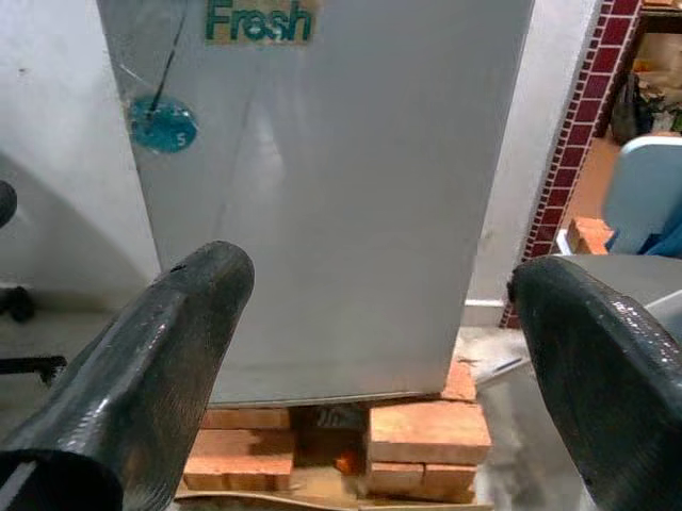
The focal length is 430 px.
The camera's distance to pixel (497, 84) comes out to 49.9 cm.
Of pixel (217, 136) and pixel (583, 19), the one sitting further away is pixel (583, 19).
Pixel (417, 467) lies at roughly 77.2 cm from the camera.
Pixel (497, 84) lies at a distance from pixel (229, 127) of about 31.5 cm.
The estimated depth of pixel (247, 63) from the camera is 45.8 cm.
From the look of it, pixel (229, 127) is 49.3 cm from the camera.
Pixel (583, 19) and pixel (217, 136) are 77.2 cm apart.
The camera sees pixel (438, 287) at a depth of 65.8 cm.
